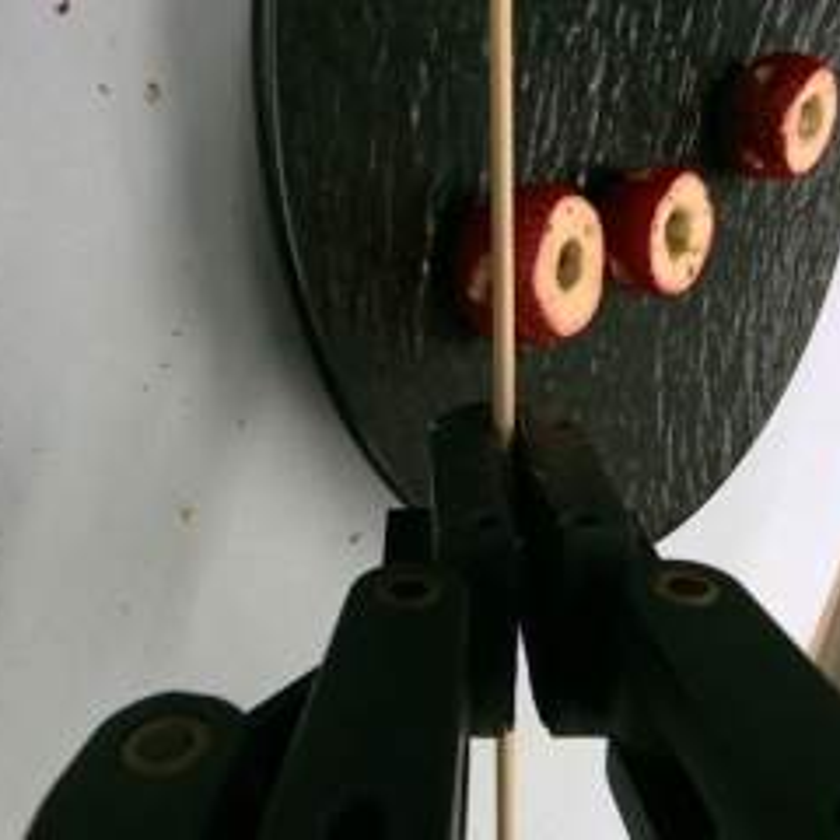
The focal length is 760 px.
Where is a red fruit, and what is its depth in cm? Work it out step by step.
Pixel: (656, 204)
Edge pixels: (658, 169), (658, 292)
Apparent span = 292 - 169 = 123 px
Actual span ~ 2.7 cm
Depth = focal length * actual span / apparent span = 760 * 2.7 / 123 = 16.7 cm
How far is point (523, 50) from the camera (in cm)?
14.9
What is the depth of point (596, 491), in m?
0.080
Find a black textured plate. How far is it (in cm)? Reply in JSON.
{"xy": [670, 376], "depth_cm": 20.7}
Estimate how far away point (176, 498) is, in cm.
13.1
